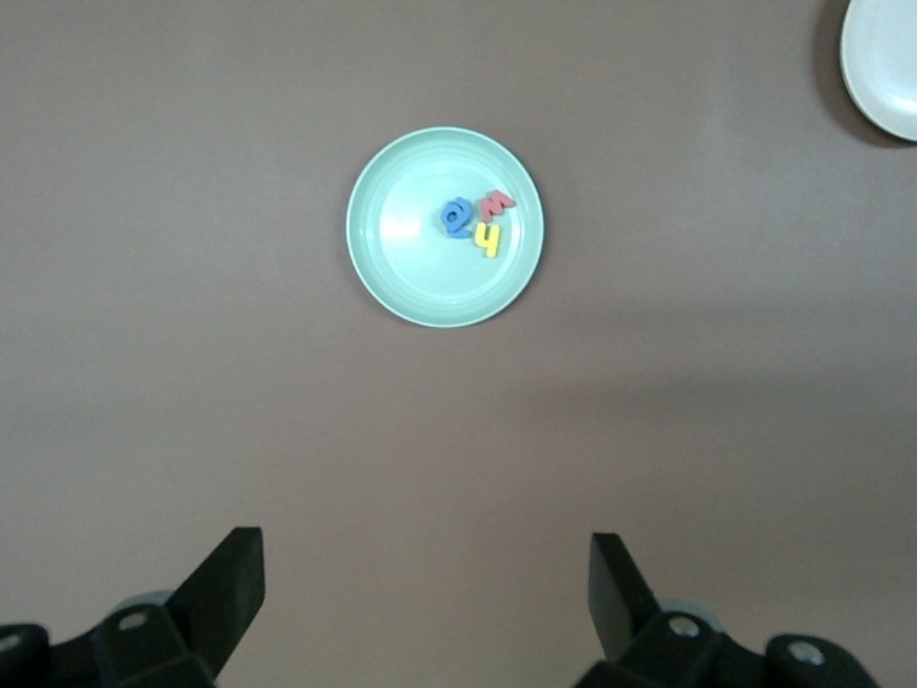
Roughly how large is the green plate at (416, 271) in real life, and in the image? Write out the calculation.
True size ~ 19.9 cm
Edge pixels: (444, 128), (444, 327)
Size in pixels = 327 - 128 = 199 px
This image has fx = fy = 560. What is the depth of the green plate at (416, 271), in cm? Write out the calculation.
Depth = focal length * true size / size in pixels = 560 * 19.9 / 199 = 56.0 cm
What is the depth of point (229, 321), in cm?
60.3
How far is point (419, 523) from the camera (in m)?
0.64
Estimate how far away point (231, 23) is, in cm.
55.6
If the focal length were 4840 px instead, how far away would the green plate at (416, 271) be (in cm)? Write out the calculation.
Depth = focal length * true size / size in pixels = 4840 * 19.9 / 199 = 484.0 cm
